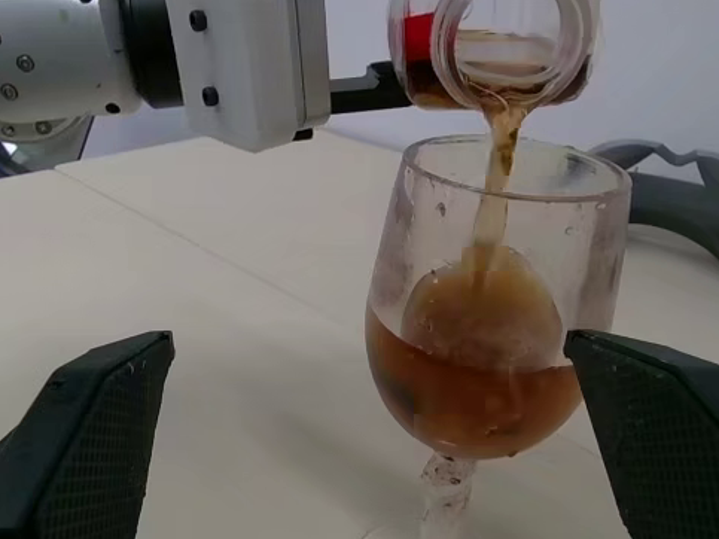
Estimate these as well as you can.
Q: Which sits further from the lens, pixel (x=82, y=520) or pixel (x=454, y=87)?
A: pixel (x=454, y=87)
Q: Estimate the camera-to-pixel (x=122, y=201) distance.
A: approx. 59 centimetres
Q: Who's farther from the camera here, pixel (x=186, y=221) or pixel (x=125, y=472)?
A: pixel (x=186, y=221)
